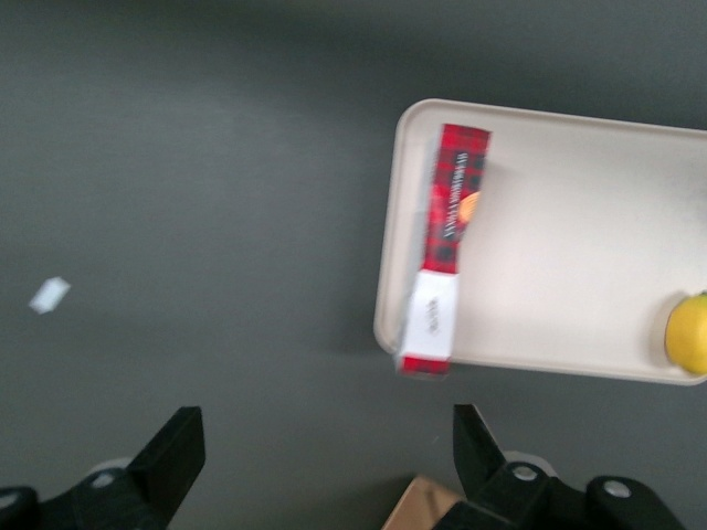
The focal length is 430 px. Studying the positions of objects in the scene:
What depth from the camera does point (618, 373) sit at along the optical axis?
476 mm

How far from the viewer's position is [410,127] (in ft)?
1.45

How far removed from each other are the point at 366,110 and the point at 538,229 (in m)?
0.22

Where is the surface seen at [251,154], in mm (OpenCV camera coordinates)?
(-109, -121, 443)

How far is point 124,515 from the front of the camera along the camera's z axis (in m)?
0.09

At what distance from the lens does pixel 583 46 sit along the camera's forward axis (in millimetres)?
432

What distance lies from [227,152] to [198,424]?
355mm

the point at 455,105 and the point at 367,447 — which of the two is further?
the point at 367,447

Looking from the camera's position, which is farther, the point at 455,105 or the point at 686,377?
the point at 686,377

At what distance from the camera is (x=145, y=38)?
0.43 metres

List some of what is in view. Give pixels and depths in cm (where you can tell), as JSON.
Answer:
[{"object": "beige tray", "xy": [574, 255], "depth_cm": 45.8}, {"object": "lemon", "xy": [690, 332]}, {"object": "red cookie box", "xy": [446, 248], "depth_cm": 35.7}]

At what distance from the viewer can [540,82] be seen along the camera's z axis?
436 mm

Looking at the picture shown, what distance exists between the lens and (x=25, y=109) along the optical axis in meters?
0.43

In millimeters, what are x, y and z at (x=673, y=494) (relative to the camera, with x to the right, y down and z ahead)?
(366, 258, 494)

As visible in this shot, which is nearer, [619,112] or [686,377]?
[619,112]

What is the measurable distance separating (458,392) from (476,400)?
2.2 cm

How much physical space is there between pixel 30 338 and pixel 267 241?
284mm

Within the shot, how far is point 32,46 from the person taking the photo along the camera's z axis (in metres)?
0.43
